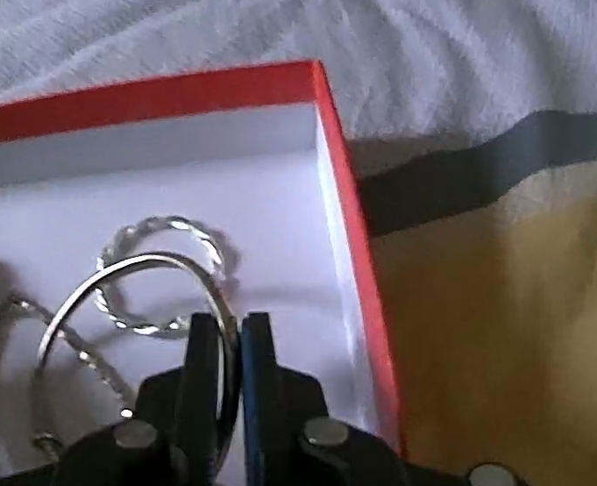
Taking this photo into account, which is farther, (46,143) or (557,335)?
(46,143)

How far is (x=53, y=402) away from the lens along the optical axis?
0.139 metres

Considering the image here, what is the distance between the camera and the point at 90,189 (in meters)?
0.173

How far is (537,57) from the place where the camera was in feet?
0.637

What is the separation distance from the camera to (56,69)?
8.20 inches

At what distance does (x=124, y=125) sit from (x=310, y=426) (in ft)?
0.382

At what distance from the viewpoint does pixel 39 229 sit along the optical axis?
0.166 metres

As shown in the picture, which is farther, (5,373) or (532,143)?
(532,143)

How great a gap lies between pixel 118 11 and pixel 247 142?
0.113m

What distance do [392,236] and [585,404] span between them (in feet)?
0.251

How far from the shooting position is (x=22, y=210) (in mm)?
170

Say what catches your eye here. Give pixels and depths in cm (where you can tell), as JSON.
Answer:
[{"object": "plain silver hoop", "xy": [151, 258]}, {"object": "box", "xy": [80, 104], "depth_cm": 15.3}]

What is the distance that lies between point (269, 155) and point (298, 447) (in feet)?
0.372

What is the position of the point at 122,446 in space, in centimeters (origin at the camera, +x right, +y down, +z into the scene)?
(-2.6, 3.2, 7.6)

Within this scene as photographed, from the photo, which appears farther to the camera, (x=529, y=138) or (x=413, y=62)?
(x=413, y=62)

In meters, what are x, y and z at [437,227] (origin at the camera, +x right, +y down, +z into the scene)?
(0.042, -0.004, 0.160)

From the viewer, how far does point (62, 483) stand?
0.066 m

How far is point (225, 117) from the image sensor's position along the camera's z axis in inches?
6.43
